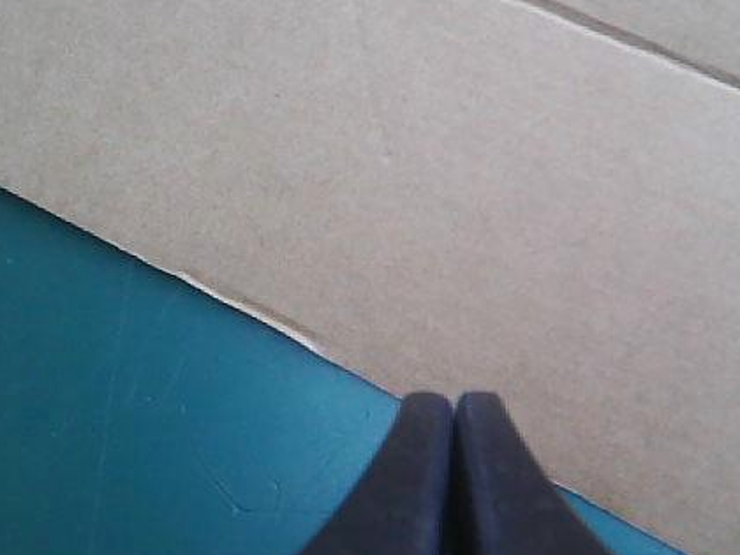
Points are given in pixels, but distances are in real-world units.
How far does pixel x=263, y=481 sit from pixel x=196, y=64?
Around 4.4 inches.
How far does pixel x=735, y=265 sit from pixel x=614, y=316?
Around 1.3 inches.
How far does pixel x=554, y=444 sit from pixel x=66, y=252?
Around 5.2 inches.
distance from camera to pixel x=614, y=316?
Around 8.1 inches.
What depth would a depth sensor at the camera report for pixel x=286, y=224?
Around 8.8 inches.
